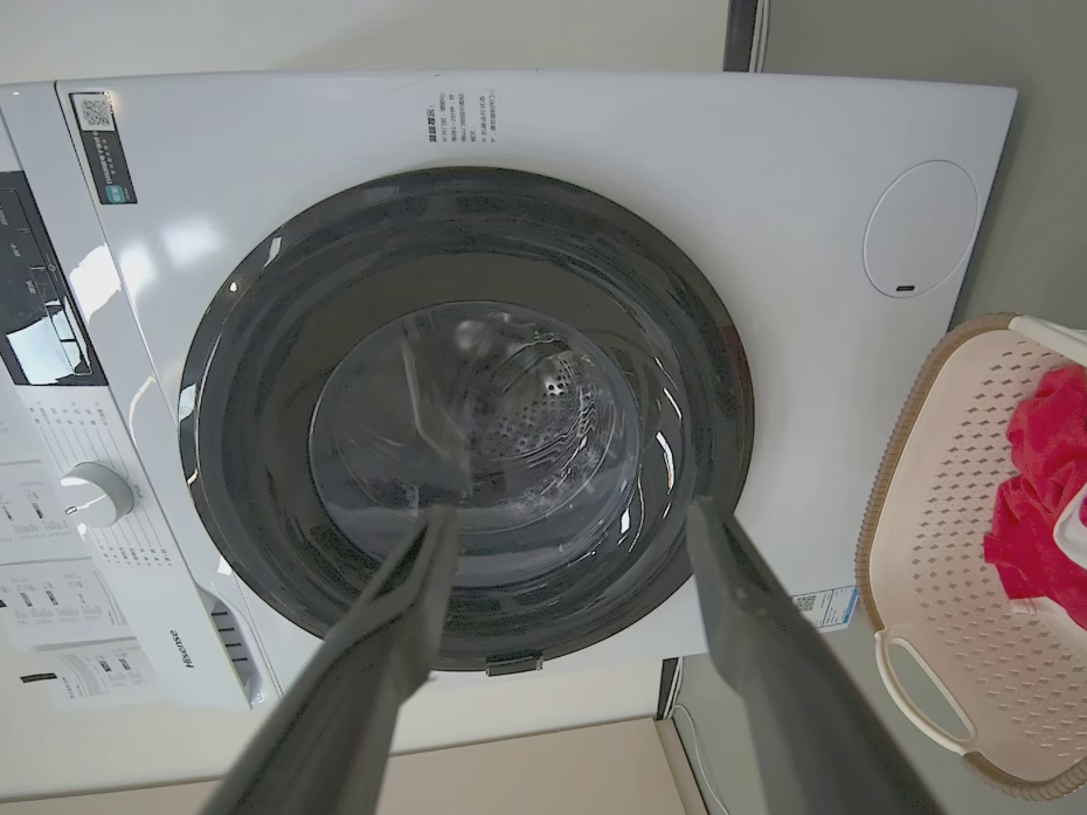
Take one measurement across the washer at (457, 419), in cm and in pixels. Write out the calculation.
Actual size: about 60.6 cm
Edges: (446, 73), (466, 683)
Apparent size = sqrt((466 - 446)^2 + (683 - 73)^2) = 610 px
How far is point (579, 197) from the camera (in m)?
0.44
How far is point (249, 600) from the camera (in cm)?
62.6
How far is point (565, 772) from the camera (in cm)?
169.9
